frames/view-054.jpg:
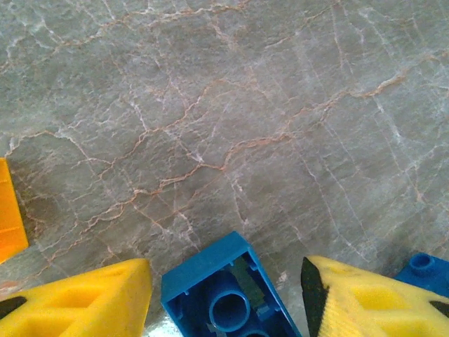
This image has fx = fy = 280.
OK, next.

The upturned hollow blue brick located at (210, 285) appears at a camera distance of 89 millimetres.
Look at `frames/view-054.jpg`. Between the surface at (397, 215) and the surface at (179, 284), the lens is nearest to the surface at (179, 284).
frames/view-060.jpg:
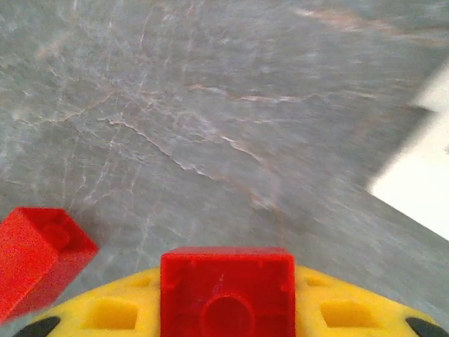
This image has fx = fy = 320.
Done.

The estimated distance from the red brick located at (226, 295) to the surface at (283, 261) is 16 millimetres.
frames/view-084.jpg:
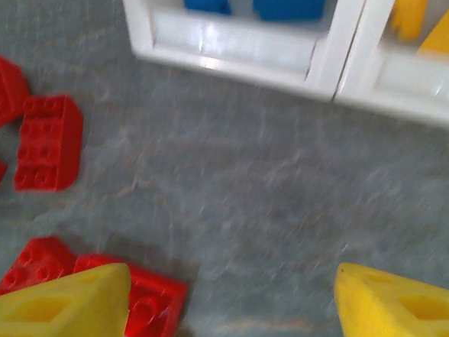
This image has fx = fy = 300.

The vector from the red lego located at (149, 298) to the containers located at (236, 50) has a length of 141 millimetres.
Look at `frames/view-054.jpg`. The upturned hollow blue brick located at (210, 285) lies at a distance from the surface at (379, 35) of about 124 millimetres.
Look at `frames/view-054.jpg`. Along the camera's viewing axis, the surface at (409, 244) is 124 millimetres out.
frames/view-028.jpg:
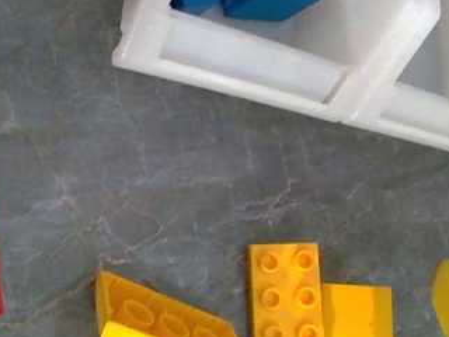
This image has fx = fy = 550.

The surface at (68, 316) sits 218 millimetres from the camera.
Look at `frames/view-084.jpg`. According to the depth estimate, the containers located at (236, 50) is 156 millimetres from the camera.
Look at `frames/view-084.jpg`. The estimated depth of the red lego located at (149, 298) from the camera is 163 millimetres.
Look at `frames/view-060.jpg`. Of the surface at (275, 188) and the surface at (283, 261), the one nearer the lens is the surface at (283, 261).
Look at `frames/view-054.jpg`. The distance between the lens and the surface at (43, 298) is 65 millimetres.
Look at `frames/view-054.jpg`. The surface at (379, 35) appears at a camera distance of 119 millimetres.
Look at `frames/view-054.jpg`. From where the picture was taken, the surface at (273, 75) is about 110 millimetres away.
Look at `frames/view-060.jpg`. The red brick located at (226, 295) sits 70 millimetres from the camera.
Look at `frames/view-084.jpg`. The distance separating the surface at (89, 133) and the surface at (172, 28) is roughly 98 millimetres.
